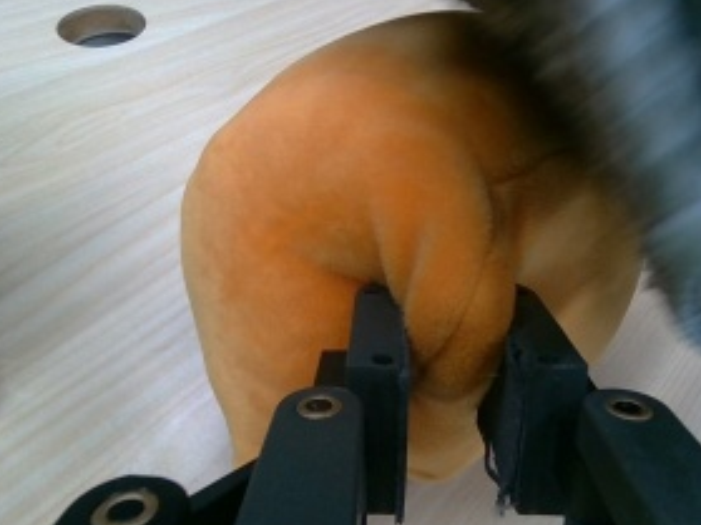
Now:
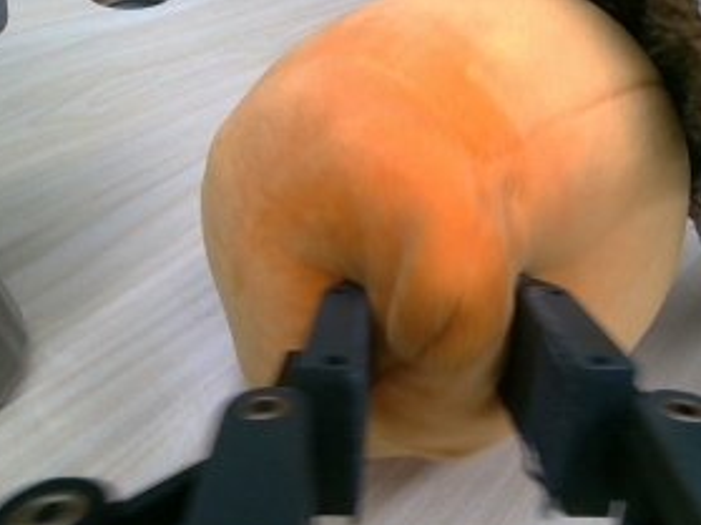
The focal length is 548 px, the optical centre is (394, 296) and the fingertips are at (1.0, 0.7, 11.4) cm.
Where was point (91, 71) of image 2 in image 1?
[60, 110]
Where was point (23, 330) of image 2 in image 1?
out of view
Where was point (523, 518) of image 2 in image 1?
out of view
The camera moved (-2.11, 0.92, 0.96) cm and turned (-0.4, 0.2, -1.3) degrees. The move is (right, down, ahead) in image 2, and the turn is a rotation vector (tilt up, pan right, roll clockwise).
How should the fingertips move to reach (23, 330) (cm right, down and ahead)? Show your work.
In image 1: out of view, so can't triangulate
Depth: about 17.2 cm
Right of the camera: about -11.8 cm
Down from the camera: about 1.1 cm
Offset = (right, down, depth) - fingertips = (-11.8, 1.1, 17.2) - (1.0, 0.7, 11.4) = (-12.8, 0.4, 5.8) cm
Between the fingers? no
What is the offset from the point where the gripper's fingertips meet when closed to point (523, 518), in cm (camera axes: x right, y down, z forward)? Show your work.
In image 1: out of view, so can't triangulate
Depth: about 16.2 cm
Right of the camera = (x - centre x) * depth / focal length = (523 - 394) * 16.2 / 548 = 3.8 cm
Down from the camera = (y - centre y) * depth / focal length = (518 - 296) * 16.2 / 548 = 6.6 cm
Offset = (right, down, depth) - fingertips = (3.8, 6.6, 16.2) - (1.0, 0.7, 11.4) = (2.8, 5.9, 4.8) cm
Between the fingers? no
